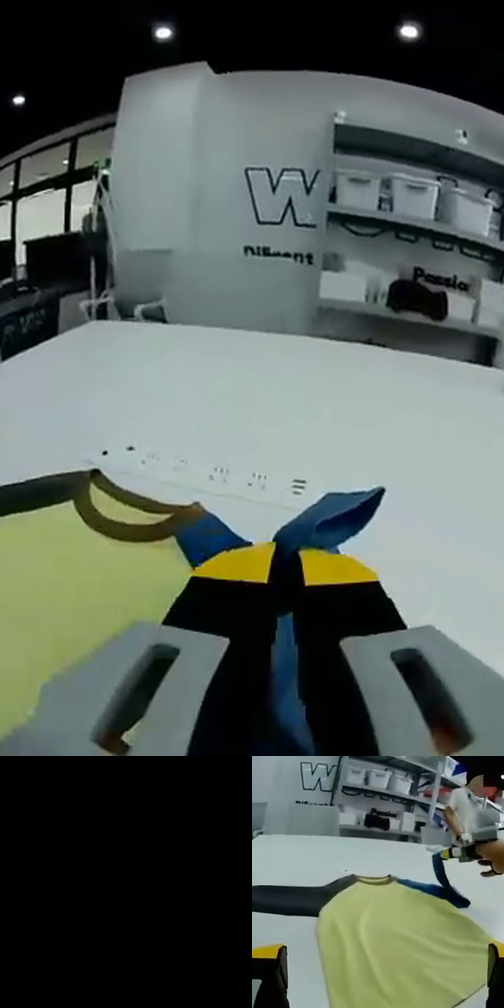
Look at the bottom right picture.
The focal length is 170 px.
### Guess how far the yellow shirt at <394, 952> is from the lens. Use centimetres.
26.3 cm

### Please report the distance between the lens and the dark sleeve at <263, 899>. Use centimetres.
31.3 cm

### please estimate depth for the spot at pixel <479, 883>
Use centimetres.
65.4 cm

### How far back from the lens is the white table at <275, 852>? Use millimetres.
602 mm

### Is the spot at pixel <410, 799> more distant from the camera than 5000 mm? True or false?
False

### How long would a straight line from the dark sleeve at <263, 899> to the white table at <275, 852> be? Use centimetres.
37.1 cm

